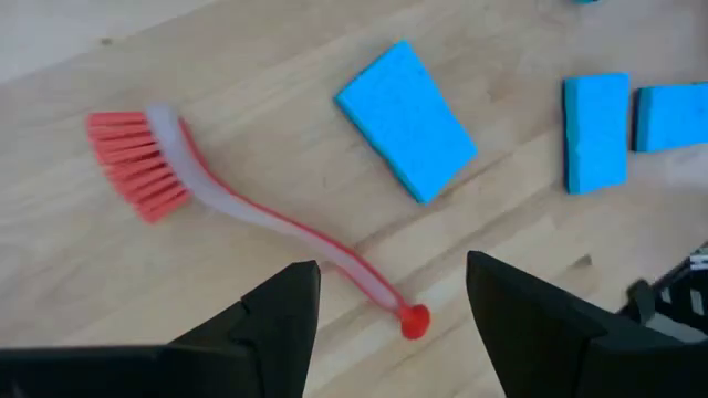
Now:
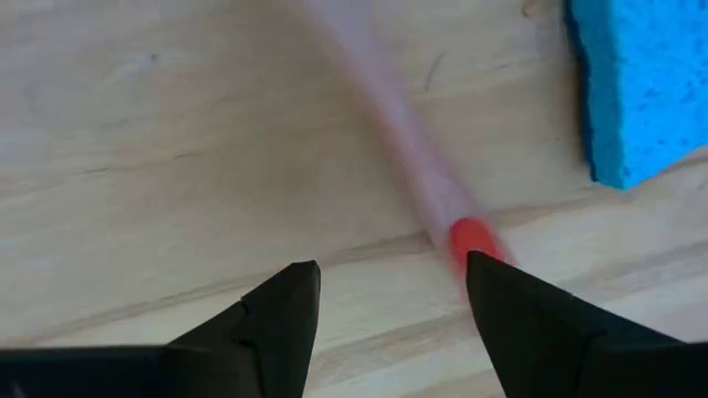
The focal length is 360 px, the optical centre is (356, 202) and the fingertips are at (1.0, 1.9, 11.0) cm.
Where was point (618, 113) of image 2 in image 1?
[398, 167]
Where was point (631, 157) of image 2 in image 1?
[420, 187]
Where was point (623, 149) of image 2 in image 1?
[413, 184]
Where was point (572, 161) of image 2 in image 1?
[404, 197]
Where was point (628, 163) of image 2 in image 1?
[419, 189]
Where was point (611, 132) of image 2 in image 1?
[407, 180]
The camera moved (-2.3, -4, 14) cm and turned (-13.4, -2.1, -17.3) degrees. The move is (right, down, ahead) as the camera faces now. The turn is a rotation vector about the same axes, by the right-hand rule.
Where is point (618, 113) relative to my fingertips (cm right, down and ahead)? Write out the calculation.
In image 1: (398, 167)
Lens distortion: small
Corrected for the turn = (398, 167) rotated by (13.4, 2.1, 17.3) degrees = (436, 97)
Parallax in x = 436 - 618 = -182 px
Pixels from centre = 436 - 356 = 80 px
Depth = (focal length * move right - pixels from centre * move ahead) / parallax = (360 * (-2.3) - 80 * 14) / (-182) = (-828 - 1120) / (-182) = -1948 / (-182) = 10.7 cm
Right of the camera = (x - centre x) * depth / focal length = (618 - 356) * 10.7 / 360 = 7.8 cm
Down from the camera = (y - centre y) * depth / focal length = (113 - 202) * 10.7 / 360 = -2.6 cm
From the fingertips = (right, down, depth) - fingertips = (7.8, -2.6, 10.7) - (1.0, 1.9, 11.0) = (6.8, -4.5, -0.3) cm
Is that point where the fingertips would close? no
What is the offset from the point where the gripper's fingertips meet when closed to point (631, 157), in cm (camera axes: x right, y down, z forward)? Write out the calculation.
In image 1: (420, 187)
Lens distortion: small
Corrected for the turn = (420, 187) rotated by (13.4, 2.1, 17.3) degrees = (450, 124)
Parallax in x = 450 - 631 = -181 px
Pixels from centre = 450 - 356 = 94 px
Depth = (focal length * move right - pixels from centre * move ahead) / parallax = (360 * (-2.3) - 94 * 14) / (-181) = (-828 - 1316) / (-181) = -2144 / (-181) = 11.8 cm
Right of the camera = (x - centre x) * depth / focal length = (631 - 356) * 11.8 / 360 = 9.0 cm
Down from the camera = (y - centre y) * depth / focal length = (157 - 202) * 11.8 / 360 = -1.5 cm
From the fingertips = (right, down, depth) - fingertips = (9.0, -1.5, 11.8) - (1.0, 1.9, 11.0) = (8.0, -3.4, 0.8) cm
Is that point where the fingertips would close? no
